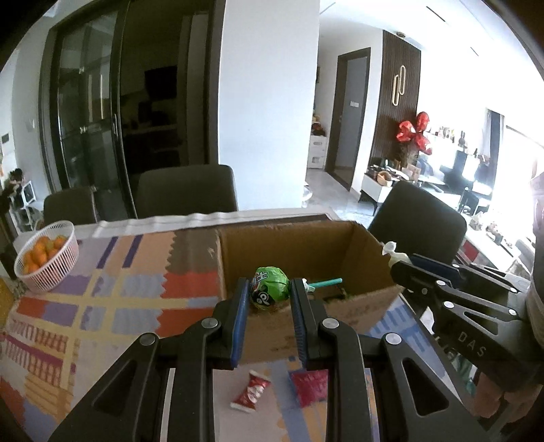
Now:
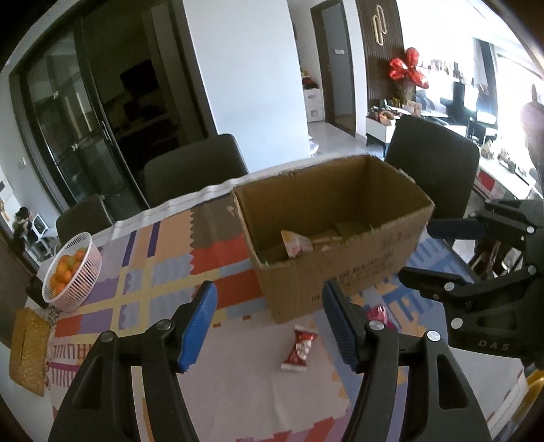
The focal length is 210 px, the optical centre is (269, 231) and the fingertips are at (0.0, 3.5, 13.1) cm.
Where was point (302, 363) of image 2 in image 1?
[251, 405]
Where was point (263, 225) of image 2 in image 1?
[239, 267]
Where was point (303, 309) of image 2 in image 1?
[261, 356]
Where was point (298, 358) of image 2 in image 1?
[247, 400]
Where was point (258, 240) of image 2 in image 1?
[230, 281]
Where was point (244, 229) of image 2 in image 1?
[219, 267]
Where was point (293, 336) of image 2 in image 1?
[247, 378]
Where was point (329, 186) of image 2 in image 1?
[310, 245]
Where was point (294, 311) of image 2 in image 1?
[252, 356]
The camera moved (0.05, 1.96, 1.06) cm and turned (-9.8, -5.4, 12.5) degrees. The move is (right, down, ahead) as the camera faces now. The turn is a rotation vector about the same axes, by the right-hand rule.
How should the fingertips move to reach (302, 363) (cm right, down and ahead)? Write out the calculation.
Match in image 1: (251, 405)
Lens distortion: too large to triangulate
Depth by eye ≈ 22.8 cm
Right of the camera ≈ 4.2 cm
Down from the camera ≈ 17.0 cm
From the fingertips = (right, down, depth) − fingertips = (4.2, 17.0, 22.8) − (0.0, 3.5, 13.1) = (4.2, 13.5, 9.7) cm
Would closing now pinch that exact spot? no
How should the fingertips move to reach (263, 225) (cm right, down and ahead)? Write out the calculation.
Match in image 1: (239, 267)
Lens distortion: too large to triangulate
Depth by eye ≈ 33.7 cm
Right of the camera = (x − centre x) × depth ÷ focal length = (263 − 269) × 33.7 ÷ 210 = -1.0 cm
Down from the camera = (y − centre y) × depth ÷ focal length = (225 − 231) × 33.7 ÷ 210 = -1.0 cm
From the fingertips = (right, down, depth) − fingertips = (-1.0, -1.0, 33.7) − (0.0, 3.5, 13.1) = (-1.0, -4.5, 20.6) cm
Would closing now pinch that exact spot? no
